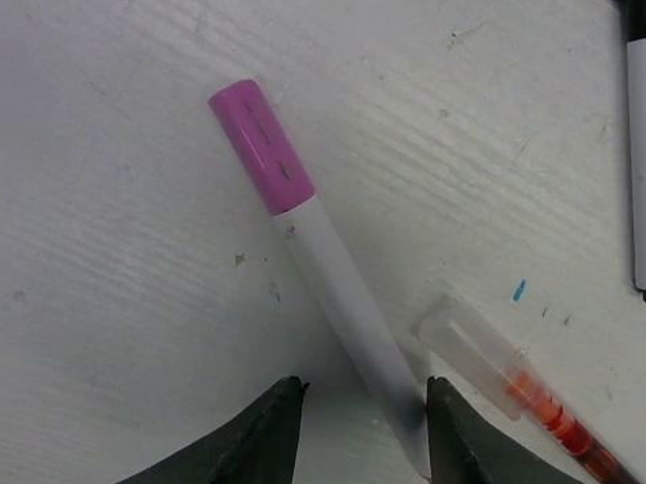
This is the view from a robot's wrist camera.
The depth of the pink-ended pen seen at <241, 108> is 0.12 meters.
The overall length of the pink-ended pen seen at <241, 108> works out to 0.11 meters.
